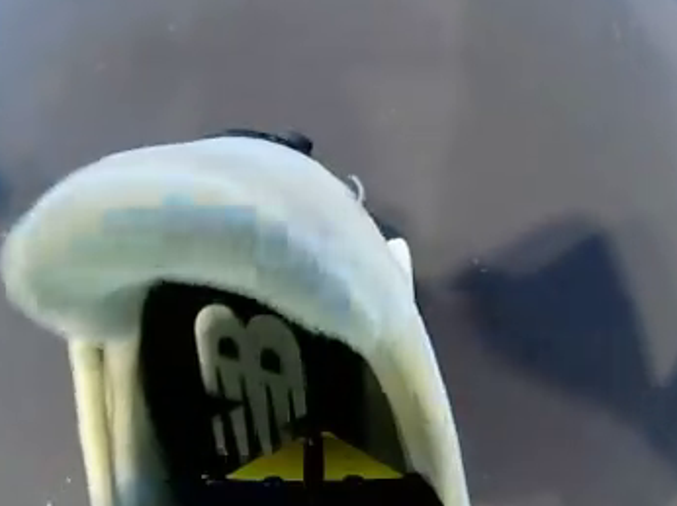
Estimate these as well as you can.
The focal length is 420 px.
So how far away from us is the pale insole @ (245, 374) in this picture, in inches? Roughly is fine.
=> 4 inches
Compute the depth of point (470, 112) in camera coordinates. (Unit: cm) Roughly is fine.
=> 16 centimetres
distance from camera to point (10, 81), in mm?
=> 162 millimetres
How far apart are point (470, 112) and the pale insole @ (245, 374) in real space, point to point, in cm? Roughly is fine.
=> 13 centimetres
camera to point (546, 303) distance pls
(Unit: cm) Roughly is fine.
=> 15 centimetres
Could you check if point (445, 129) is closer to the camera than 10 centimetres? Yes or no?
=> no
